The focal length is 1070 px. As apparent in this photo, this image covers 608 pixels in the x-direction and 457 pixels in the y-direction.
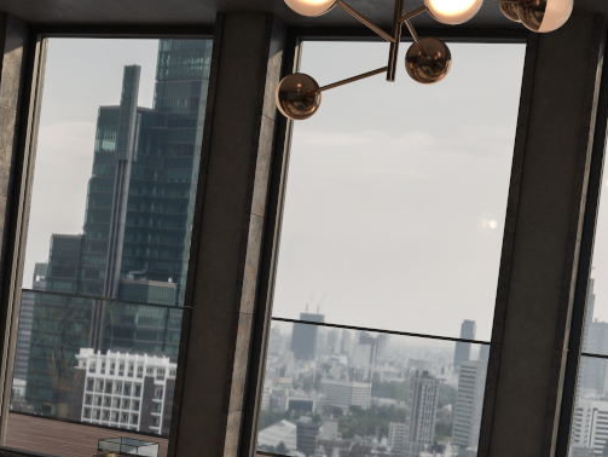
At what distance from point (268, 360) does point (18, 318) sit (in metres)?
1.89

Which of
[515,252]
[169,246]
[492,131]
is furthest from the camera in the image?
[169,246]

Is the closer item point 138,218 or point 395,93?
point 395,93

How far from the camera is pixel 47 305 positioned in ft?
23.7

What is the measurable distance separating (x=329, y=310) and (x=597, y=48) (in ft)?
6.97

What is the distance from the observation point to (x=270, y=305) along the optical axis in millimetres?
6670

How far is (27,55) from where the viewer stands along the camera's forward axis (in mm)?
7466

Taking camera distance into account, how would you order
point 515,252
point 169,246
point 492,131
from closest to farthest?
point 515,252
point 492,131
point 169,246

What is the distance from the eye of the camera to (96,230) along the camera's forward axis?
717cm

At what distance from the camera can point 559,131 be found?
5916mm

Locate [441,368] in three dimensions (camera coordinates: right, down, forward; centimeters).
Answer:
(81, 82, 625)

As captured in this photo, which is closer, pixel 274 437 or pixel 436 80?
pixel 436 80

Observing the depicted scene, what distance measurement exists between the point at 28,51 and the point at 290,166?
212 cm

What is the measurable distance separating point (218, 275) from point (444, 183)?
4.80 ft

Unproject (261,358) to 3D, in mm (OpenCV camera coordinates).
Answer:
(-264, 812, 6629)

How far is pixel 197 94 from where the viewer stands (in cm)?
702

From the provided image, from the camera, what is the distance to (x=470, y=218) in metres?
6.30

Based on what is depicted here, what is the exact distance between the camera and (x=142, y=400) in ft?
22.6

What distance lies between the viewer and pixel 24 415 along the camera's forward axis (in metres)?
7.20

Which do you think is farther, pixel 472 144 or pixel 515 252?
pixel 472 144

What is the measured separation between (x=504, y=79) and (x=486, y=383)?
1764 millimetres

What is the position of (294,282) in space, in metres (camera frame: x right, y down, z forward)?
(-0.06, 0.34, 6.63)

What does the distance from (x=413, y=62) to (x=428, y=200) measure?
2.06 m
